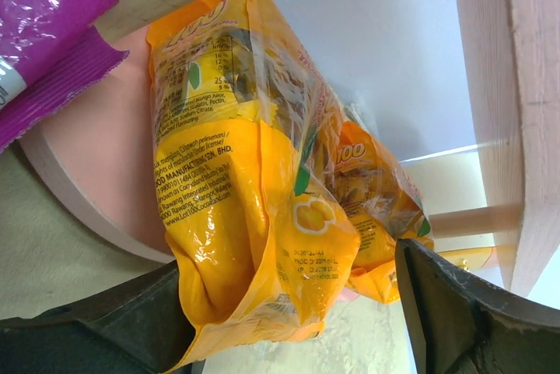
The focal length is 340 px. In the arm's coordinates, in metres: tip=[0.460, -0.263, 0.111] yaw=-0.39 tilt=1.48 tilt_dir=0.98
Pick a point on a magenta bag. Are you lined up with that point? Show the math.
Magenta bag: at (56, 58)
Where the gripper would land if lowered straight down: (158, 273)
Error right in the picture ≈ -0.099 m
Error up in the picture ≈ 0.032 m
Picture right, in the arm's axes = (cos(yaw), sin(yaw)) = (cos(-0.39), sin(-0.39)) = (0.925, -0.380)
Picture up, in the arm's axes = (-sin(yaw), cos(yaw)) = (0.380, 0.925)
Move = error right · picture right + error up · picture up = -0.099 · (0.925, -0.380) + 0.032 · (0.380, 0.925) = (-0.079, 0.067) m
Target = tip + move = (0.460, -0.263) + (-0.079, 0.067) = (0.381, -0.196) m
Length of the move = √((-0.079)² + 0.067²) = 0.104 m
Lined up (within 0.02 m)? 0.104 ≥ 0.02, so no
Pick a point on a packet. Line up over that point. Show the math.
Packet: at (376, 192)
Where the gripper would land if lowered straight down: (158, 273)
Error right in the picture ≈ 0.128 m
Error up in the picture ≈ 0.094 m
Picture right, in the arm's axes = (cos(yaw), sin(yaw)) = (cos(-0.39), sin(-0.39)) = (0.925, -0.380)
Picture up, in the arm's axes = (-sin(yaw), cos(yaw)) = (0.380, 0.925)
Move = error right · picture right + error up · picture up = 0.128 · (0.925, -0.380) + 0.094 · (0.380, 0.925) = (0.154, 0.038) m
Target = tip + move = (0.460, -0.263) + (0.154, 0.038) = (0.614, -0.225) m
Length of the move = √(0.154² + 0.038²) = 0.159 m
Lined up before the move (within 0.02 m)? 0.159 ≥ 0.02, so no
